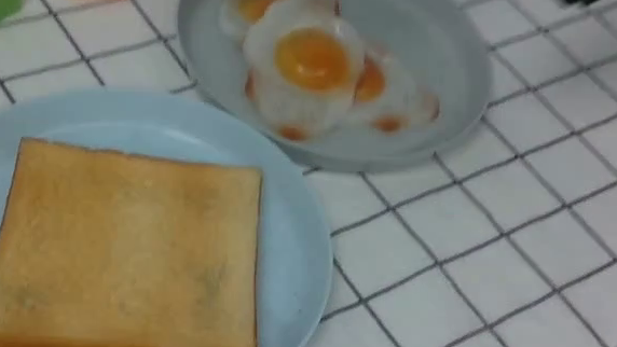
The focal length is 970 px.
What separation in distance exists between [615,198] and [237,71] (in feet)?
0.749

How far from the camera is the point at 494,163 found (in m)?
0.561

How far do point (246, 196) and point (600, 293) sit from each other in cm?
19.2

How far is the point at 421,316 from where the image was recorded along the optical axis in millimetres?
465

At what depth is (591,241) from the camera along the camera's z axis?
53.3 centimetres

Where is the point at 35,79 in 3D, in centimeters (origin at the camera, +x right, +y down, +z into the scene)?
(-14.6, -5.1, 51.8)

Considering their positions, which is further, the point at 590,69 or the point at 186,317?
the point at 590,69

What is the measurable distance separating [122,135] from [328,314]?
0.453ft

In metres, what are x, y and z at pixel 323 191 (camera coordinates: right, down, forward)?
(0.008, 0.009, 0.510)

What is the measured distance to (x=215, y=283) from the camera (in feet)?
1.371

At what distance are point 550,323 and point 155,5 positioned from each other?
0.960 feet

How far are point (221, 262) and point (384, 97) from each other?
18.4 cm

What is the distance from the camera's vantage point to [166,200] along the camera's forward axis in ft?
1.468

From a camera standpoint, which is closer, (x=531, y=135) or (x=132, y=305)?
(x=132, y=305)

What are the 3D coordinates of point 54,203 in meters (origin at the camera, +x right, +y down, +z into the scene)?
(-0.113, 0.013, 0.431)

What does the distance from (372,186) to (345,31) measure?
101 mm

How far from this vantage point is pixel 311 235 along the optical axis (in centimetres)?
47.9

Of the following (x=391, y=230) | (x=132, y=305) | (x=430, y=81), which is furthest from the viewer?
(x=430, y=81)

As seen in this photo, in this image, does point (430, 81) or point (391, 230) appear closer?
point (391, 230)

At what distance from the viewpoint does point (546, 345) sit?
47.2 centimetres

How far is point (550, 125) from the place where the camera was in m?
0.599

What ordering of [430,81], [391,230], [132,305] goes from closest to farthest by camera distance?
[132,305] → [391,230] → [430,81]

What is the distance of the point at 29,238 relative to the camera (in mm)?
413
